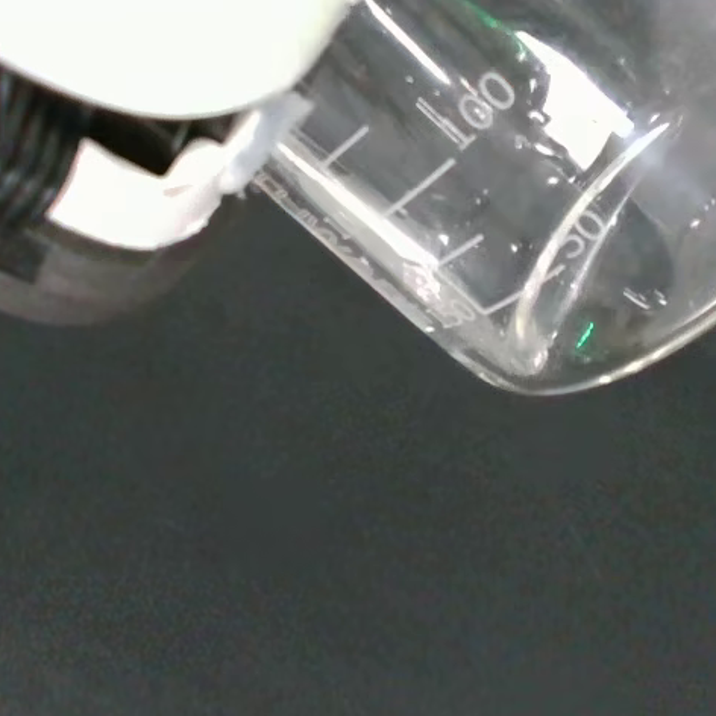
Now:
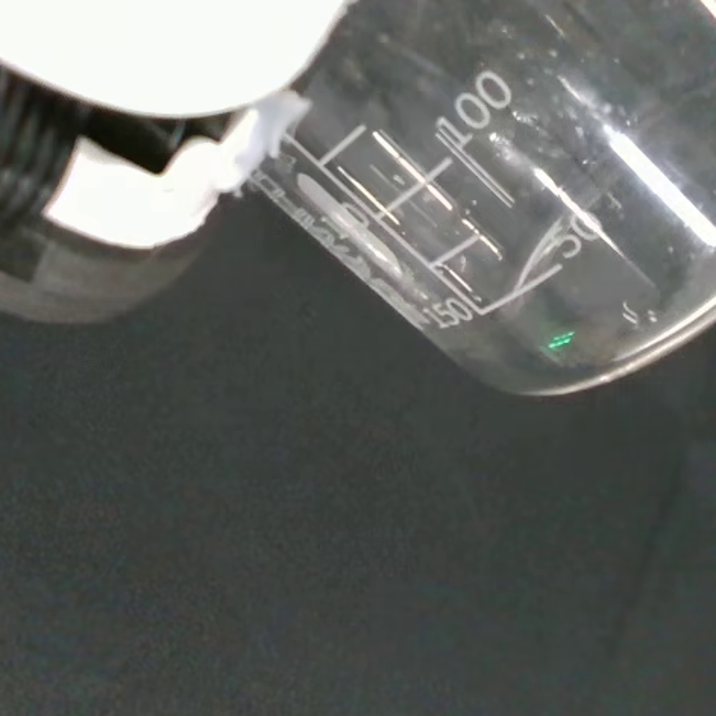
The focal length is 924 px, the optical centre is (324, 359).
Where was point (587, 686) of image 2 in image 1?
out of view
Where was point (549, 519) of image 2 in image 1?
[680, 561]
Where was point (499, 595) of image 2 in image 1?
[627, 652]
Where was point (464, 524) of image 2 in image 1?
[576, 570]
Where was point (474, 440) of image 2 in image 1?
[577, 475]
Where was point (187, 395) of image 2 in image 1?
[247, 440]
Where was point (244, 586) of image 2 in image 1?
[324, 646]
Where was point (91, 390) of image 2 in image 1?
[146, 440]
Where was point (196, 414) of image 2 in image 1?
[258, 460]
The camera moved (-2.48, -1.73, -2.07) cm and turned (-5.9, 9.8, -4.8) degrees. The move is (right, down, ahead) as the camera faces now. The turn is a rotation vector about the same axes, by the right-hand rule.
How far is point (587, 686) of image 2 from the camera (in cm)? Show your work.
Match in image 1: out of view, so can't triangulate
Estimated depth ≈ 32.2 cm
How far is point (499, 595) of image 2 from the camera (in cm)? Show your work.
Match in image 1: (627, 652)
Lens distortion: small
Corrected for the turn = (627, 652) rotated by (5.9, -9.8, 4.8) degrees = (434, 558)
Shift in x = 434 − 499 = -65 px
Pixels from centre = 434 − 324 = 110 px
Depth = (focal length × move right − pixels from centre × move ahead) ÷ shift = (924 × (-2.48) − 110 × (-2.07)) ÷ (-65) = (-2291.52 − (-227.7)) ÷ (-65) = -2063.82 ÷ (-65) = 31.8 cm
